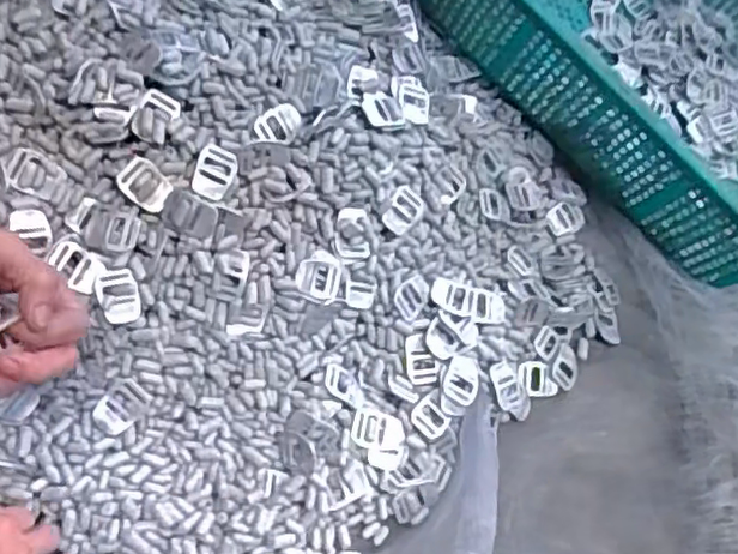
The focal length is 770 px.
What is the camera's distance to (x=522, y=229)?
2.389 feet

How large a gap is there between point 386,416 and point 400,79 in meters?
0.286

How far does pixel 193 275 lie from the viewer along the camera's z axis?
0.552 m

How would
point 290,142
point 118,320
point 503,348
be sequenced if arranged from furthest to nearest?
point 503,348 → point 290,142 → point 118,320

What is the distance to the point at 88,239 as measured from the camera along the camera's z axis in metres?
0.525

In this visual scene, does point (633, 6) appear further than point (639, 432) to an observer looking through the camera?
Yes

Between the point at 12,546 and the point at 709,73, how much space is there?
2.672 ft

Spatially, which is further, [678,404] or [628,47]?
[628,47]

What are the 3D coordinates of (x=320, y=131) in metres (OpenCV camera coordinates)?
(-0.038, -0.114, 0.599)

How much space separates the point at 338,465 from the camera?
579 millimetres

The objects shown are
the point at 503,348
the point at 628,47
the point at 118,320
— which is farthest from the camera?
the point at 628,47

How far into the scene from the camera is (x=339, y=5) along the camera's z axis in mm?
704

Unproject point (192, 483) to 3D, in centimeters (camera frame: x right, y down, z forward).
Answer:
(-12.6, 14.7, 54.2)

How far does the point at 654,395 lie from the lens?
71.5cm

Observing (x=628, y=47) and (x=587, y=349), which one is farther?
(x=628, y=47)

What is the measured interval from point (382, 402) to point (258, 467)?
11.2 cm

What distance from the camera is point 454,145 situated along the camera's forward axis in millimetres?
692

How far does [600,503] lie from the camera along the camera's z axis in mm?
660

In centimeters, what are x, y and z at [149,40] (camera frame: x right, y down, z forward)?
(-15.6, -16.8, 53.9)

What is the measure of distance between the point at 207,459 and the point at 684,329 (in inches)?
18.25

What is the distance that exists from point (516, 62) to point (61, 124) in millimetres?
441

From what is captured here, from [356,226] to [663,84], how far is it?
0.432m

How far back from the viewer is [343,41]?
0.658 metres
